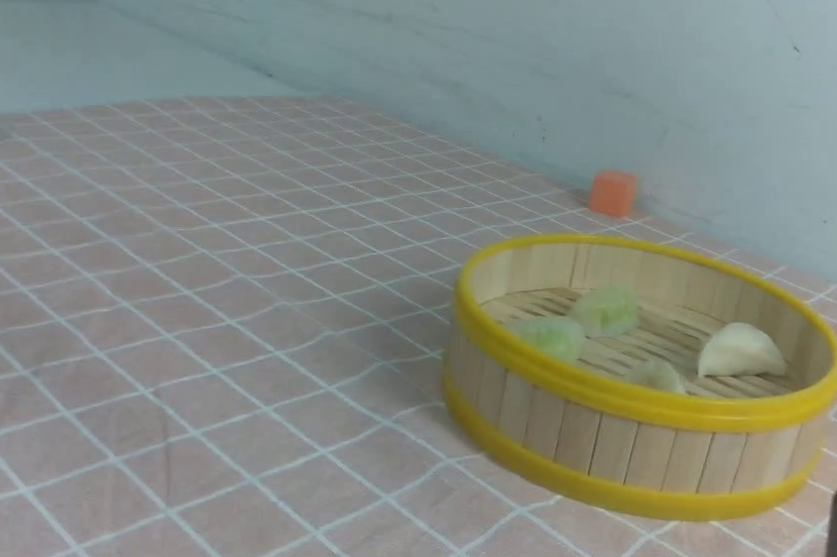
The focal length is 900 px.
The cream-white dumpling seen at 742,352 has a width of 0.032 metres.
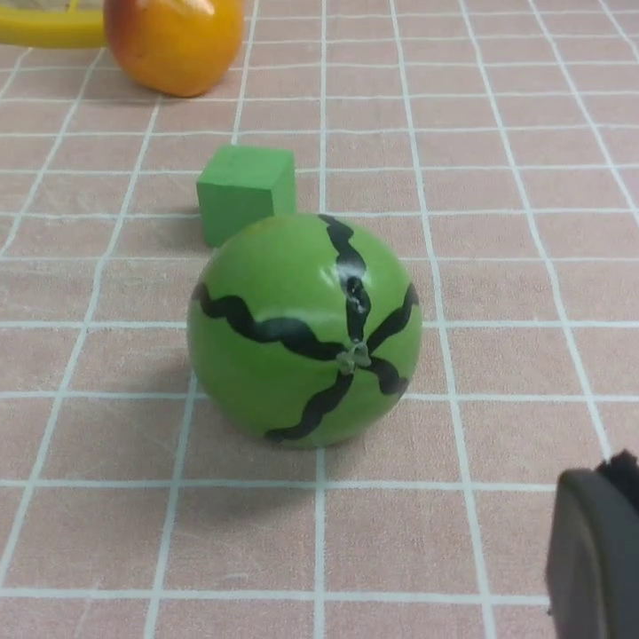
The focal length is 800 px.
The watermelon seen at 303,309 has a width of 0.072 metres.
